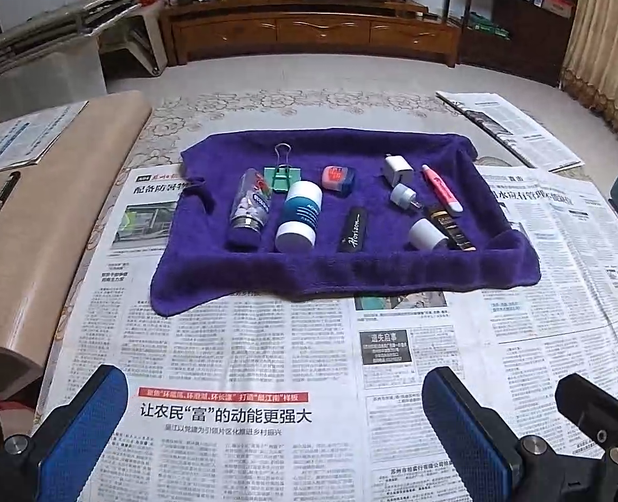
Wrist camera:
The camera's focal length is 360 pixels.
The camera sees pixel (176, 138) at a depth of 0.487 meters.
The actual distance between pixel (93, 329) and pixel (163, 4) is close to 2.231 meters.
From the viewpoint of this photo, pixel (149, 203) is 0.387 meters away.
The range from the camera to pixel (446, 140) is 0.434 meters.
